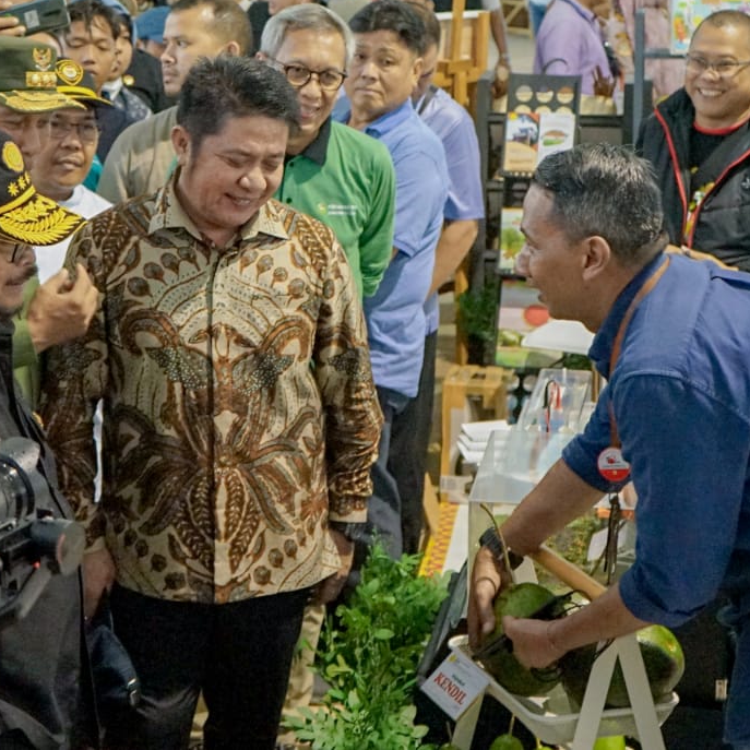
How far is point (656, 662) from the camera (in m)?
3.045
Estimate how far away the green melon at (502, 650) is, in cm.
300.8
